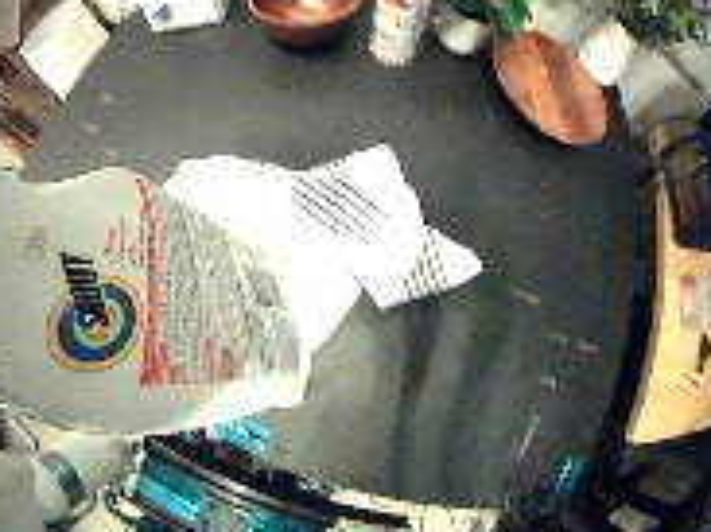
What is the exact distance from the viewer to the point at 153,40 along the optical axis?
0.38m

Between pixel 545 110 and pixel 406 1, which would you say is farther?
pixel 545 110

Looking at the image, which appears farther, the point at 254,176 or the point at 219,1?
the point at 219,1

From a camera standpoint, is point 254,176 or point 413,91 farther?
point 413,91

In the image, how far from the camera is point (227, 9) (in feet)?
1.29

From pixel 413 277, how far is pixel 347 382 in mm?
153

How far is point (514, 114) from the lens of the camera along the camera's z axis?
42.3cm

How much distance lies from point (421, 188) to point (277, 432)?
0.38 meters

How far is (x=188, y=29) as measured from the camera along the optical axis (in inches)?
15.18

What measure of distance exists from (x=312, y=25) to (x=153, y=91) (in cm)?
30.3

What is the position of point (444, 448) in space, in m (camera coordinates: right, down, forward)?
(0.120, 0.248, 0.362)

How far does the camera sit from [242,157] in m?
0.37

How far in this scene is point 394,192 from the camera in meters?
0.31

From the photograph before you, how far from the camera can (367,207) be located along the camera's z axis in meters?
0.31

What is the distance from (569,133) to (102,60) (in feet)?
2.99

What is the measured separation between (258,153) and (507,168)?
0.38m

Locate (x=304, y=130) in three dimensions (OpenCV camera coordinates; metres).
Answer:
(-0.072, -0.195, 0.386)

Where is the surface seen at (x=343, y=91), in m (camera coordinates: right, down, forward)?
(-0.015, -0.268, 0.398)

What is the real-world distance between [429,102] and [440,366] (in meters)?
0.39

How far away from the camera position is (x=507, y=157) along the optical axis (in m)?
0.41

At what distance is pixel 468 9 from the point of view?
0.32 metres
